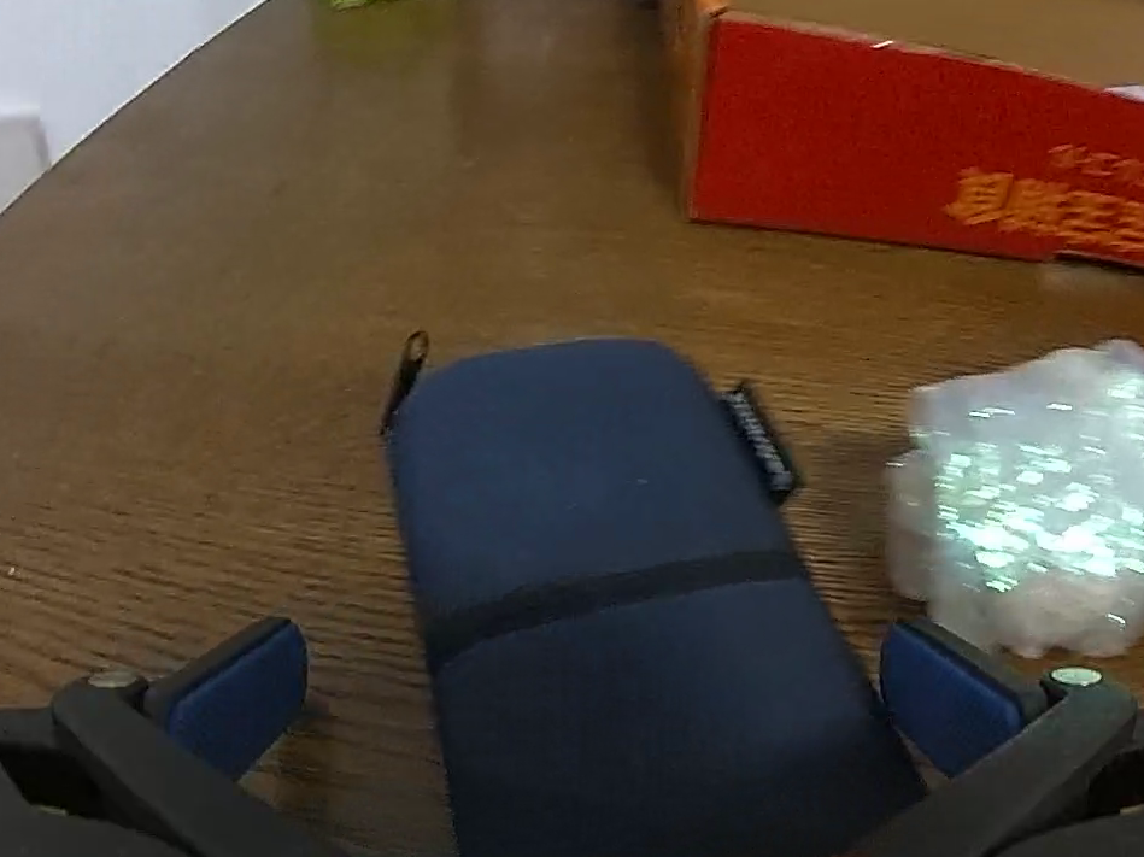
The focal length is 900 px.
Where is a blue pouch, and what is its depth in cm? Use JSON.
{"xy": [649, 691], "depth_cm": 13.0}
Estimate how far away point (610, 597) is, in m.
0.14
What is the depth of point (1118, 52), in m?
0.44
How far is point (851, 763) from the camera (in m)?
0.12
